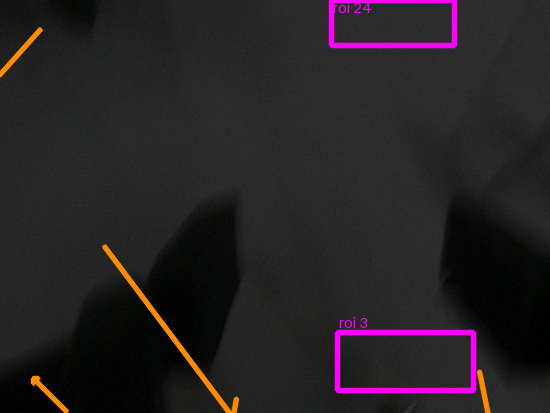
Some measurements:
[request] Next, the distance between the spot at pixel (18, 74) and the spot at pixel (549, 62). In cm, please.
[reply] 28.9 centimetres
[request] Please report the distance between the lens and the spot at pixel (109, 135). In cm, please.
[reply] 22.3 centimetres
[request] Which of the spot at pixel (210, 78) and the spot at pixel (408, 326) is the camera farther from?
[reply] The spot at pixel (210, 78)
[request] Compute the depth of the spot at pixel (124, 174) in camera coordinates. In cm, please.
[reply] 21.0 centimetres
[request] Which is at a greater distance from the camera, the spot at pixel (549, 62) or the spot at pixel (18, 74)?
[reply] The spot at pixel (18, 74)
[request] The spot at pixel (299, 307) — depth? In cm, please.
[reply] 17.2 centimetres
